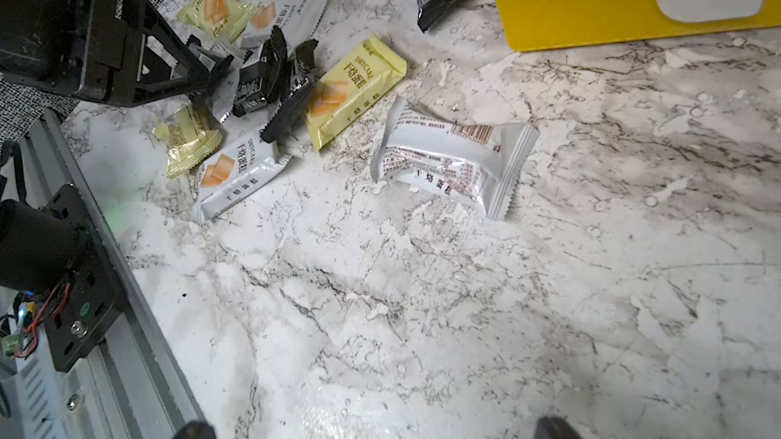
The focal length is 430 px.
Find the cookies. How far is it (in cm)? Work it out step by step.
Pixel: (353, 90)
Opposite edges: (306, 127), (392, 51)
Apparent span = √((392 − 306)² + (127 − 51)²) = 115 px
True span ≈ 7.9 cm
Depth = focal length × true span / apparent span = 430 × 7.9 / 115 = 29.5 cm
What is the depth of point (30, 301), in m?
0.370
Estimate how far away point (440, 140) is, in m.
0.237
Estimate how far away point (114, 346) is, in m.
0.321
